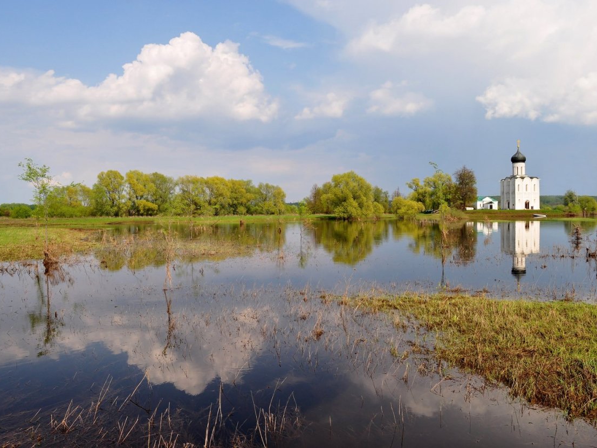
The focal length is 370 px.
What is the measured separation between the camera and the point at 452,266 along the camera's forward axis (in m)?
25.0

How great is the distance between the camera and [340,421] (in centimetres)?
765

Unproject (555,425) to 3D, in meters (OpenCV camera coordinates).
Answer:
(5.06, 3.96, 7.11)

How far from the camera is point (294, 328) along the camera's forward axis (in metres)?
13.1

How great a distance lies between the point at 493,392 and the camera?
8326mm

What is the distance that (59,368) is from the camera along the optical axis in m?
10.3

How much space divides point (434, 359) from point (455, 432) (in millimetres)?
3025

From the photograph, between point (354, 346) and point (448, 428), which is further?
point (354, 346)

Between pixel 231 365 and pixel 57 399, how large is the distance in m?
4.06

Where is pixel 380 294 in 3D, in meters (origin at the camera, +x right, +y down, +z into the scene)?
(3.92, 3.36, 17.41)

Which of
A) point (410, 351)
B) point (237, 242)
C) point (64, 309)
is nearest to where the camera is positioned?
point (410, 351)

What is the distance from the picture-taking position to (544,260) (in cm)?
2720

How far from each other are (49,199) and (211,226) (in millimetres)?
36570

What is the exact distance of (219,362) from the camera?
1045 centimetres

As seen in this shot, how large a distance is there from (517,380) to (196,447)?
7.19m

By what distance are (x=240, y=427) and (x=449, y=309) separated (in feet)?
31.4

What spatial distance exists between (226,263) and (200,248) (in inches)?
356

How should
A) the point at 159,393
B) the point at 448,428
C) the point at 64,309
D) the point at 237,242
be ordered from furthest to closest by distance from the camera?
the point at 237,242 → the point at 64,309 → the point at 159,393 → the point at 448,428

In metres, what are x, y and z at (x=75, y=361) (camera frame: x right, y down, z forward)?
(-6.44, 3.97, 10.78)

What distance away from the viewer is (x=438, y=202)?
2917 centimetres

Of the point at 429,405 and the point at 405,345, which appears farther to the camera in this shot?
the point at 405,345

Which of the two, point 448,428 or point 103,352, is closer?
point 448,428

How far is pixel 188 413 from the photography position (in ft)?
26.1
